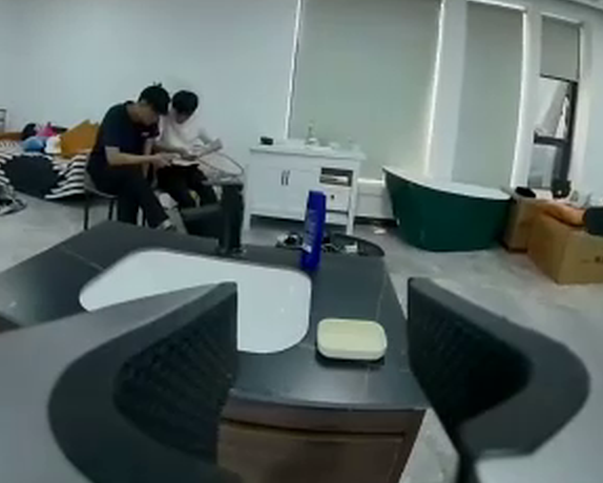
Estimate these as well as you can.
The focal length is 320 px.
So how far away from us is the pale soap bar in this picture? Tell me briefly.
Roughly 0.55 m from the viewpoint.
What distance is the surface at [347, 158] from the camera at? Tell me briefly.
Roughly 2.71 m.
Where in the image do you see a blue bottle, and how far from the camera (in m)?
[314, 227], 0.78 m
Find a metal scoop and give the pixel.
This photo doesn't show any metal scoop.
